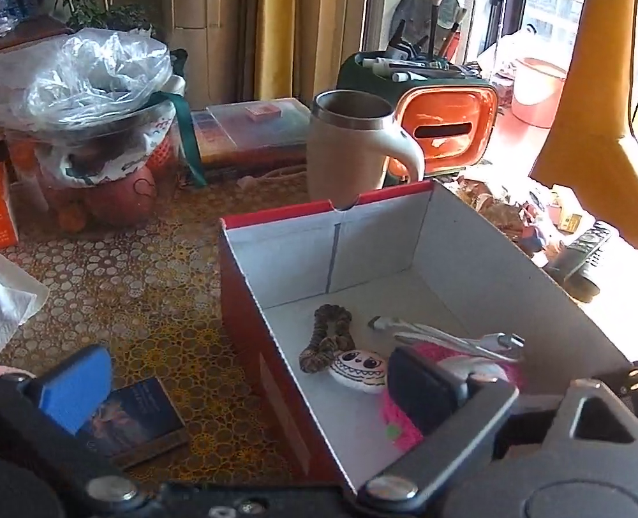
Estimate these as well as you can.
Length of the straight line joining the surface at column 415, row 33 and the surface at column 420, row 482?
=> 81.6 inches
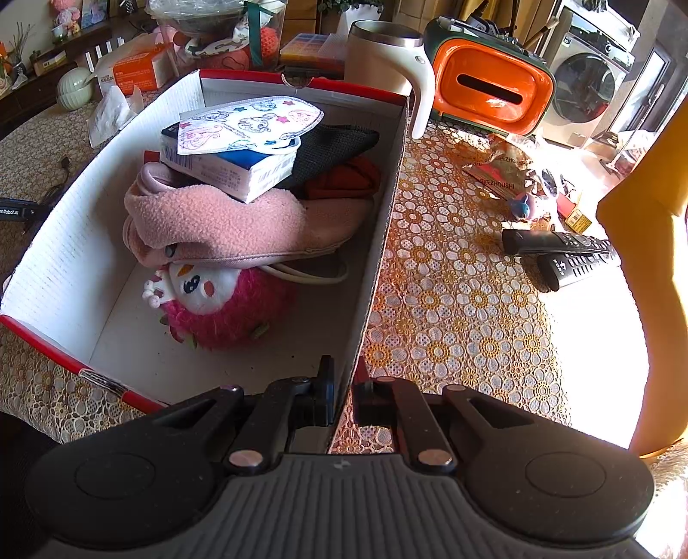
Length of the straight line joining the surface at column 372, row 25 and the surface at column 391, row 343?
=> 14.6 inches
